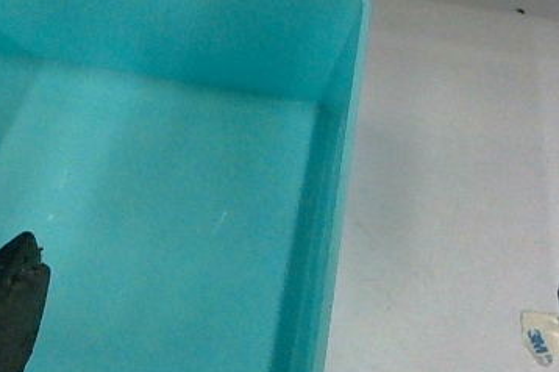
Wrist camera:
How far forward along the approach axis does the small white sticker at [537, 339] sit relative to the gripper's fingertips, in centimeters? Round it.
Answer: Around 14 cm to go.
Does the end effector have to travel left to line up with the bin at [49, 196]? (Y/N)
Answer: Y.
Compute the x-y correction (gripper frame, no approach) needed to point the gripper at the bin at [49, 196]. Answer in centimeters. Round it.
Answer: It's 13 cm left and 16 cm down.
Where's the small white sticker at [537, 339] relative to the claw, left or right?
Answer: Should be right.
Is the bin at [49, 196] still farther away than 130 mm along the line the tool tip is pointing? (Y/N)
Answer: Y.
